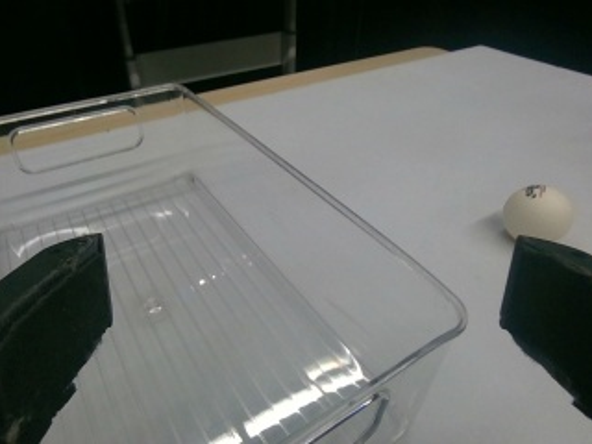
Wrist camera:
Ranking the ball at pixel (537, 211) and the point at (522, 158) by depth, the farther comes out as the point at (522, 158).
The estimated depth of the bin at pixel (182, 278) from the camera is 25.3 cm.
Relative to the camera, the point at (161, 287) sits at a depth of 24.6 cm.
